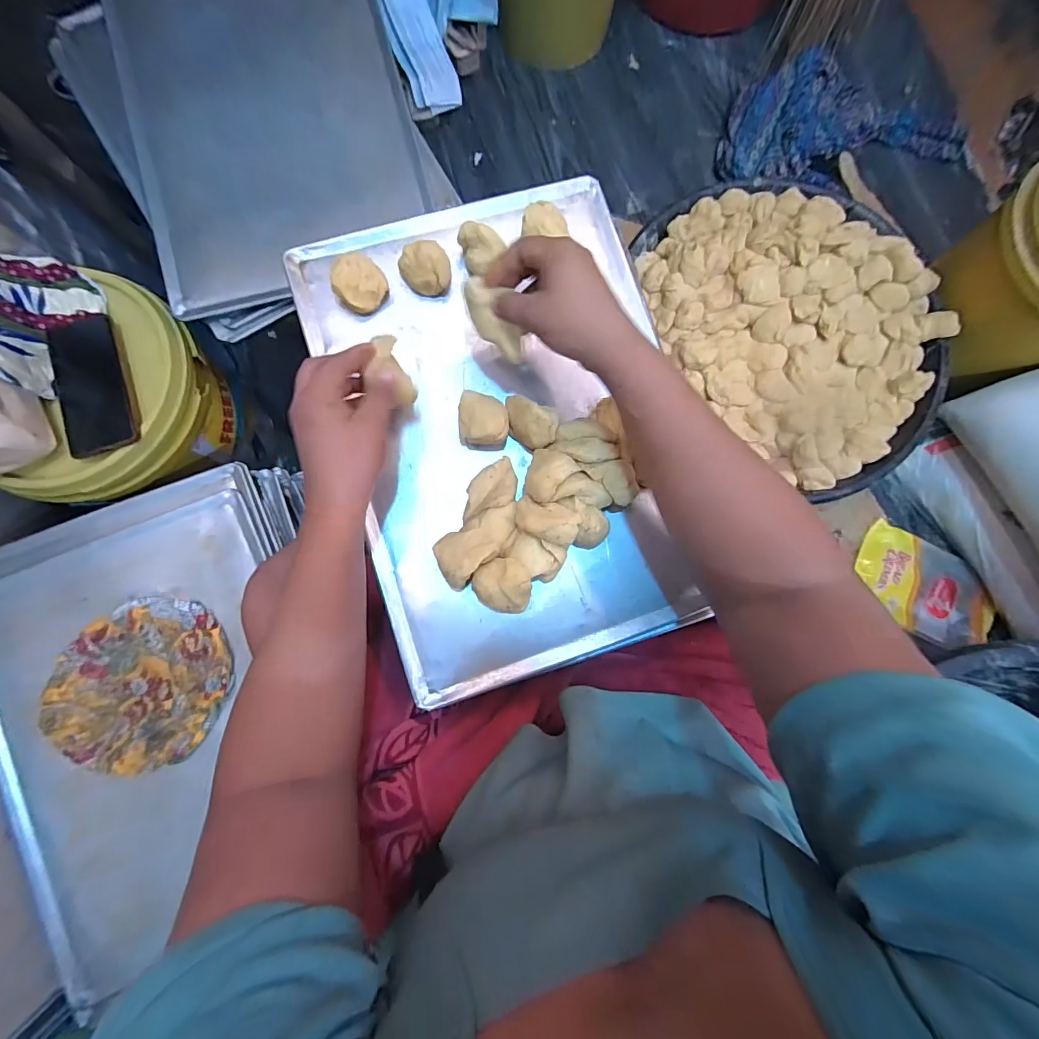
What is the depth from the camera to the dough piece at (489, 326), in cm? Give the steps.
Opposite edges: (479, 278), (508, 361)
Physical span parallel to the image plane: about 7.4 cm
Apparent span = sqrt((508 - 479)^2 + (361 - 278)^2) = 88 px
Focal length: about 440 px
Depth = focal length * physical span / apparent span = 440 * 7.4 / 88 = 37.0 cm
